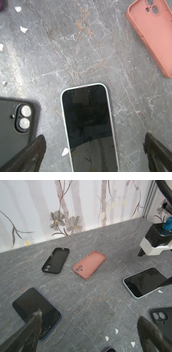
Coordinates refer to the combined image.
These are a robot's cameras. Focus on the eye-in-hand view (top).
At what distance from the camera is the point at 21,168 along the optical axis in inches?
2.92

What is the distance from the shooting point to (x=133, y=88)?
0.178m

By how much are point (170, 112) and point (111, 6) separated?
217mm

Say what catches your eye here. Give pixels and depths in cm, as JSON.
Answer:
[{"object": "pale-rimmed phone", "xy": [87, 118], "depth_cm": 16.4}]

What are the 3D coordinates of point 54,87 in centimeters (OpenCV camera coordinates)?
(-4.9, 0.2, 16.5)

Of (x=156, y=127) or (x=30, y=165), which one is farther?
(x=156, y=127)

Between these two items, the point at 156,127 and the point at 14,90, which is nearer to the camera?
the point at 14,90

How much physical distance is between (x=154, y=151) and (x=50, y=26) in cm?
19.7

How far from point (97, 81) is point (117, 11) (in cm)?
12.4

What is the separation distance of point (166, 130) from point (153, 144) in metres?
0.149

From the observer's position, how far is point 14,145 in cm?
15.9

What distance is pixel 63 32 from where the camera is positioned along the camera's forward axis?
0.165 m

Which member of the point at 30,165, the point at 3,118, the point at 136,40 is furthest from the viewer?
the point at 136,40

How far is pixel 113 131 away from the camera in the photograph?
16.7cm

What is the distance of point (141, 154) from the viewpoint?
18.1 cm

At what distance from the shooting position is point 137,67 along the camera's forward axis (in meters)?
0.178

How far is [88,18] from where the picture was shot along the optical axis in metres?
0.168

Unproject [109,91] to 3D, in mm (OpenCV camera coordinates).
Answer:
(41, 8, 174)
